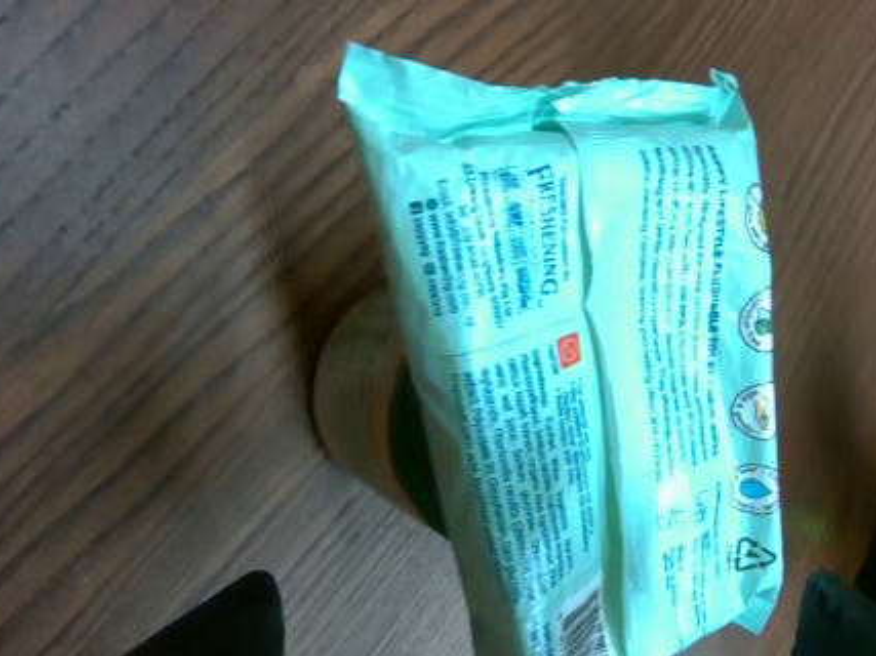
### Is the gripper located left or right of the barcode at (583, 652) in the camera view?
left

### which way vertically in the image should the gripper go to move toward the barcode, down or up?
down

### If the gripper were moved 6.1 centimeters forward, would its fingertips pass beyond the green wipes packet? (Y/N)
Y

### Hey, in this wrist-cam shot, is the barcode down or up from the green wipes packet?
down

